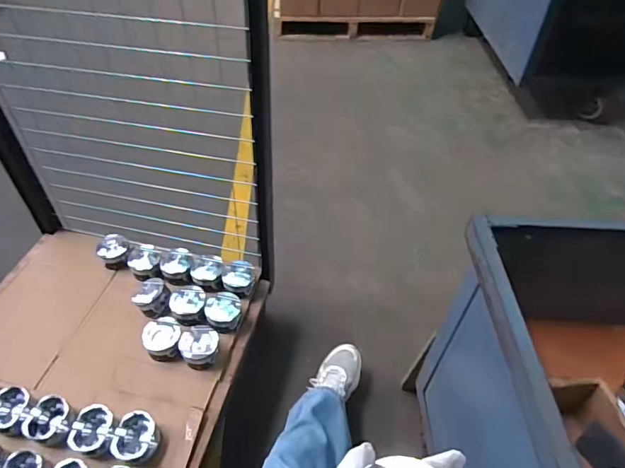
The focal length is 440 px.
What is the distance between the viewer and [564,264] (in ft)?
2.285

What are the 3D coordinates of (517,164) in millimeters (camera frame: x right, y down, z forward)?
(862, -294, 1912)

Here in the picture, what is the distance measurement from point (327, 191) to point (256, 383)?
73.9cm

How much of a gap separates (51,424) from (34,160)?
26.99 inches

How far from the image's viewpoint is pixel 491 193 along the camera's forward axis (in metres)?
1.800

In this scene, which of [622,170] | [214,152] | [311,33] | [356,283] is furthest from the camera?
[311,33]

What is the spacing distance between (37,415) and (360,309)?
2.745 feet

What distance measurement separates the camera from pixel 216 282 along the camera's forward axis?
1124mm

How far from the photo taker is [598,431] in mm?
615

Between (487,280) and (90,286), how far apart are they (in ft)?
3.264

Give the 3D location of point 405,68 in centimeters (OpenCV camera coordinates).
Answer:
(47.2, -84.3, 227.1)

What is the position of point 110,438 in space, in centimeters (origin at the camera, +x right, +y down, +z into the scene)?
(-39.1, 39.7, 83.8)

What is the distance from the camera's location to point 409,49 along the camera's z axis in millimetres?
2656

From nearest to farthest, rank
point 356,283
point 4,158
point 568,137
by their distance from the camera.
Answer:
point 4,158 < point 356,283 < point 568,137

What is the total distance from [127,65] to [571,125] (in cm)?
188.1

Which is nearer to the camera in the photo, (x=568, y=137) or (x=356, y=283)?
(x=356, y=283)

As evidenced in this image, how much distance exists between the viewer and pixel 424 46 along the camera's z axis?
266.1 centimetres

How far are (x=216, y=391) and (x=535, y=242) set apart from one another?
27.31 inches

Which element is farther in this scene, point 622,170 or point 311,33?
point 311,33

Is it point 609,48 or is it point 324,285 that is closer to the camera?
point 324,285

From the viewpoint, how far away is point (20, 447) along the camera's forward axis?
32.67 inches

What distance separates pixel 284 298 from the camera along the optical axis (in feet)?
4.600

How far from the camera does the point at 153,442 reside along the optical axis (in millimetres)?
847
